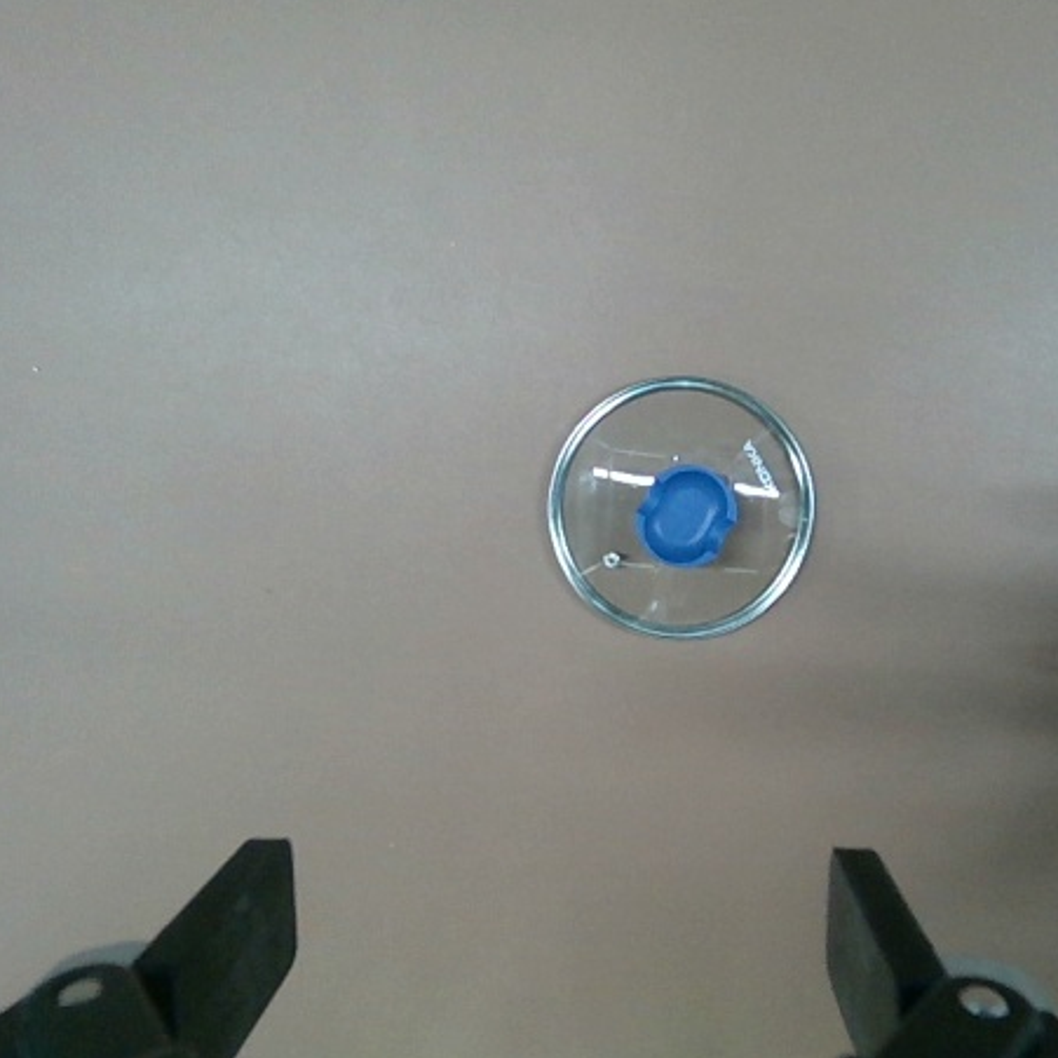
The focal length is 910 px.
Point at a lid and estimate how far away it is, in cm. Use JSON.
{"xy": [683, 498], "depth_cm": 54.4}
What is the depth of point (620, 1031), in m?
0.655
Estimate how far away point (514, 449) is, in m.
0.596
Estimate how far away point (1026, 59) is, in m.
0.558
